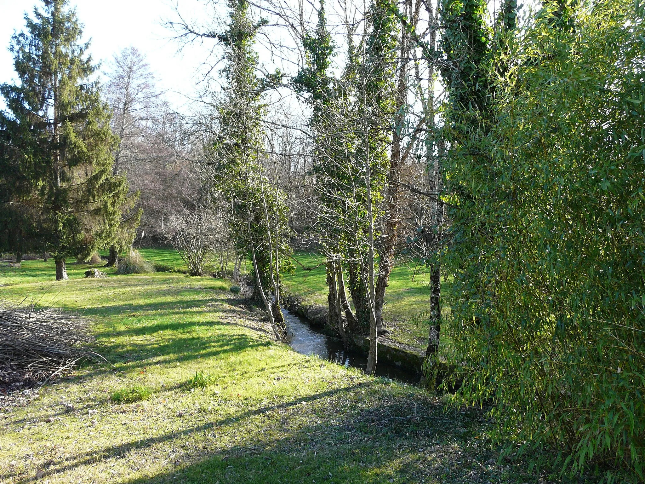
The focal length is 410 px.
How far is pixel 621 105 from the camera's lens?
2.47m

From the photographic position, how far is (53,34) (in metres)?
18.2

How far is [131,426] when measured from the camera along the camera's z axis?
5004 millimetres

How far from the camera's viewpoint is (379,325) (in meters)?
10.8

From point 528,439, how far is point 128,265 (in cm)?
2156

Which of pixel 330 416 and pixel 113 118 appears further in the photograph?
pixel 113 118

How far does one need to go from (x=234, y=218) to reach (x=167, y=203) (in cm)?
2212

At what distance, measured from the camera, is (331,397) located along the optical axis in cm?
583

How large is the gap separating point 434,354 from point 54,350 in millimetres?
6015

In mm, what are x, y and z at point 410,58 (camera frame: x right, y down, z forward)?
(1250, -2600, 5852)

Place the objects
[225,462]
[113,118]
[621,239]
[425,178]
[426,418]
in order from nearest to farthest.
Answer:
1. [621,239]
2. [225,462]
3. [426,418]
4. [425,178]
5. [113,118]

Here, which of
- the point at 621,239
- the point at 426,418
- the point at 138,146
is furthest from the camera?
the point at 138,146

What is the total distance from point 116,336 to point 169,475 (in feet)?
18.9

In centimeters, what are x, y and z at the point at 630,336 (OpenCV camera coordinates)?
(197, 60, 263)

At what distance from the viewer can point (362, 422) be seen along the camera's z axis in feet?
16.2

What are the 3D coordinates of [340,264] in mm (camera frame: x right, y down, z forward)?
(468, 572, 10477)

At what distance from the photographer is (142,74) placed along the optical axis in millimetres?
27688

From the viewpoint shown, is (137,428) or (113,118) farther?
(113,118)

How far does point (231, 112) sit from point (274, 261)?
14.2 ft

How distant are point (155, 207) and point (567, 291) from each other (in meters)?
32.9

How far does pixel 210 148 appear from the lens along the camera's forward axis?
414 inches

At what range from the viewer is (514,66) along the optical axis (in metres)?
3.46

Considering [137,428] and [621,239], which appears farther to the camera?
[137,428]
